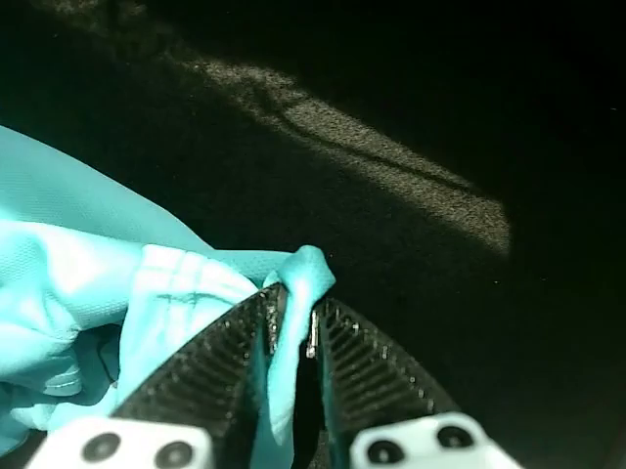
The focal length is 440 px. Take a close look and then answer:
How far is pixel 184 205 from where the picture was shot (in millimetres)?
229

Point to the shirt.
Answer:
[147, 282]

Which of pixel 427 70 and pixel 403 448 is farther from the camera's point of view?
pixel 427 70

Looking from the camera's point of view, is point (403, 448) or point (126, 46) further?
point (126, 46)

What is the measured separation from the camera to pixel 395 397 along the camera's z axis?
0.090m

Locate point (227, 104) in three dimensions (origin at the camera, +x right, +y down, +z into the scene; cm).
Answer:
(-4.2, -6.4, 22.8)

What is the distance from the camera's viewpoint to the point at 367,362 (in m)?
0.101

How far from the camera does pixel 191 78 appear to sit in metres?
0.228

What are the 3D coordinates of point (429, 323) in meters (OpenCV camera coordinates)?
(0.062, 0.049, 0.228)

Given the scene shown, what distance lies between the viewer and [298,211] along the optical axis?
8.97 inches

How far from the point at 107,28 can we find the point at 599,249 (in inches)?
10.80

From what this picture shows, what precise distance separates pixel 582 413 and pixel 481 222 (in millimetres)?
111

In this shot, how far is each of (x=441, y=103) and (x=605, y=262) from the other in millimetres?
116

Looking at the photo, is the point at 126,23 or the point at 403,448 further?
the point at 126,23

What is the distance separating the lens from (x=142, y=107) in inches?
8.99

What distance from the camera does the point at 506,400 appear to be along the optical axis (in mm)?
228

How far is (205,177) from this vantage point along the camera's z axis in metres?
0.229
